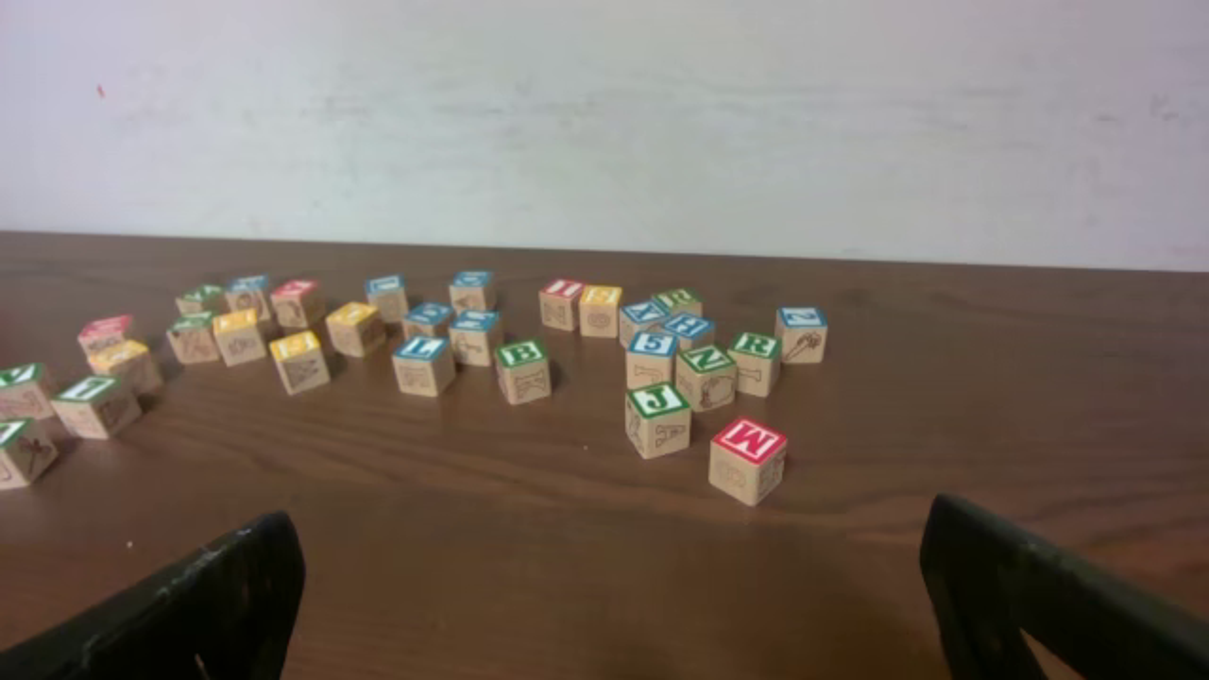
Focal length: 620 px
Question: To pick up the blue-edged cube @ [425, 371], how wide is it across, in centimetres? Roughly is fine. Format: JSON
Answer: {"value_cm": 4}

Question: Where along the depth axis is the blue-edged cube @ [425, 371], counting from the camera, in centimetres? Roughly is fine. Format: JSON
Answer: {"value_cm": 41}

